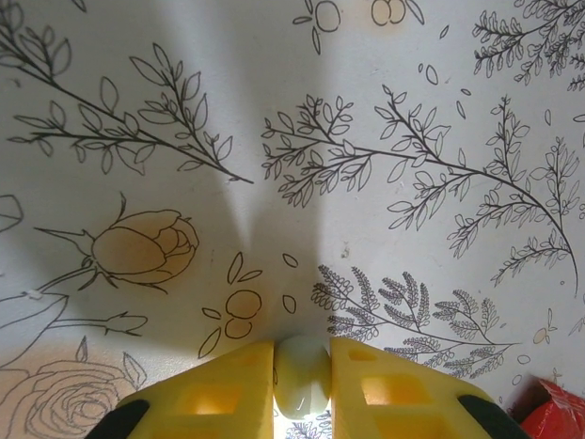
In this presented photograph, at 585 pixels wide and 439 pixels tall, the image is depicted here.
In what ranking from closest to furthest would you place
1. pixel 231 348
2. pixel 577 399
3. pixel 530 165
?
pixel 231 348, pixel 530 165, pixel 577 399

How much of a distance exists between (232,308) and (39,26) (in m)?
0.063

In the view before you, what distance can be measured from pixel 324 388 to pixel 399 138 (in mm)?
63

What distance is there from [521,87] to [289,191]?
0.244 ft

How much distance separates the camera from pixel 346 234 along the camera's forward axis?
0.092 metres

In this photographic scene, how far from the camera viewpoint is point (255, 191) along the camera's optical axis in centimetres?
7.8

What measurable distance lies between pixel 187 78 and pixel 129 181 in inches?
0.84

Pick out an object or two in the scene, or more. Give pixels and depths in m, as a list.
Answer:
- red packet (558, 412): 0.158 m

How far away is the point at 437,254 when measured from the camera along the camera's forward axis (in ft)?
0.358

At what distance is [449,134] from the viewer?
9.5 centimetres

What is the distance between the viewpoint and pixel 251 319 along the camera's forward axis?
0.291 ft

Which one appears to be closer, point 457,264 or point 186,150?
point 186,150

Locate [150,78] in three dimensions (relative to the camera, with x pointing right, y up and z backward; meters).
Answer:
(-0.024, 0.024, -0.063)

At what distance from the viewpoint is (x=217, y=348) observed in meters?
0.087

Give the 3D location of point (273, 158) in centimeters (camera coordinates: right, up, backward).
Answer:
(-0.4, 1.3, -7.7)

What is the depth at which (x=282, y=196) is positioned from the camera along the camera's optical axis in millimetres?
81

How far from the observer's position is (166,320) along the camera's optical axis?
79 millimetres

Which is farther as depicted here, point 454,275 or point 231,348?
point 454,275
